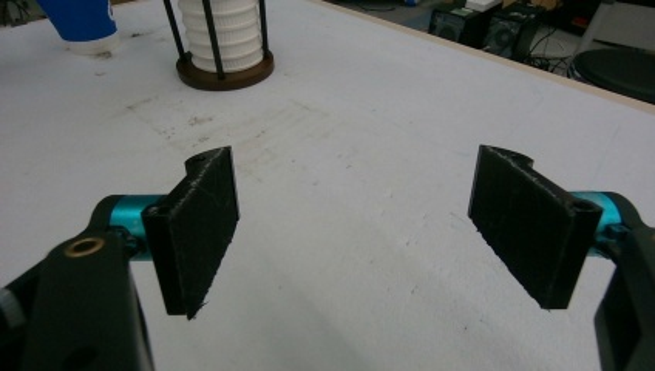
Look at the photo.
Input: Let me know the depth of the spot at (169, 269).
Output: roughly 74 mm
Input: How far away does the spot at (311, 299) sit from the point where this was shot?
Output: roughly 184 mm
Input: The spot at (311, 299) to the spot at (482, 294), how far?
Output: roughly 96 mm
